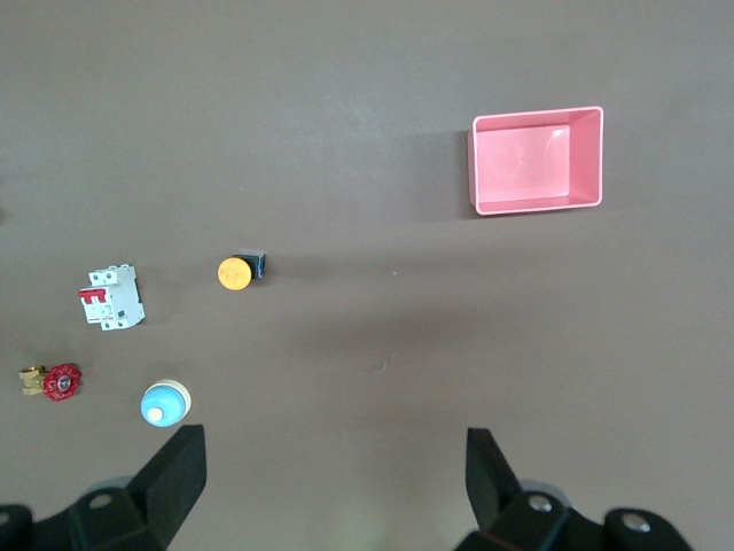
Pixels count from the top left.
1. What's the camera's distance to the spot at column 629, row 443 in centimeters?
64
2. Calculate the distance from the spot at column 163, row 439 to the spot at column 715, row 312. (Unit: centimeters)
81
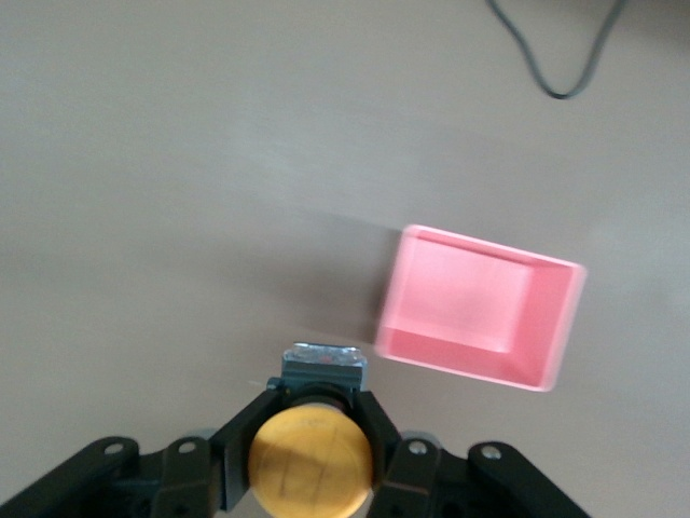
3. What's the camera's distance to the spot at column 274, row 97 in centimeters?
38
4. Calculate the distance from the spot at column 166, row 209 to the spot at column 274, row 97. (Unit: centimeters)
14
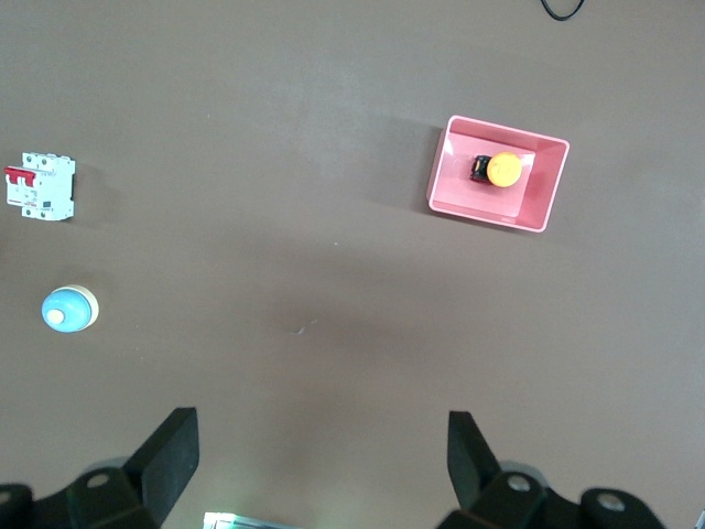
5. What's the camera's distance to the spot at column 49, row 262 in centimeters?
58
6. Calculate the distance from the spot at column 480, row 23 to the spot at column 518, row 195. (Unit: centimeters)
22
